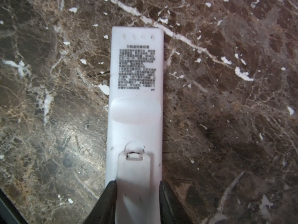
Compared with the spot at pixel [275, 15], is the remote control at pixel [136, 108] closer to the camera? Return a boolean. True
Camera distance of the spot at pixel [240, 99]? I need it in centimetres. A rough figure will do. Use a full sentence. The z-distance from the camera to the spot at pixel [240, 99] is 14 centimeters.
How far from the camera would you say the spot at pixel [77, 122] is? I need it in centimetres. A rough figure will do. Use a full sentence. The z-distance from the camera to the spot at pixel [77, 122] is 12 centimeters.
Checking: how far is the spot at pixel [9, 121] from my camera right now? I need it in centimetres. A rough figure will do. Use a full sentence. The distance between the lens and the spot at pixel [9, 121] is 11 centimeters.
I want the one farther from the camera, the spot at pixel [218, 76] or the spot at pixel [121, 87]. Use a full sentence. Comparing the spot at pixel [121, 87] and the spot at pixel [218, 76], the more distant object is the spot at pixel [218, 76].
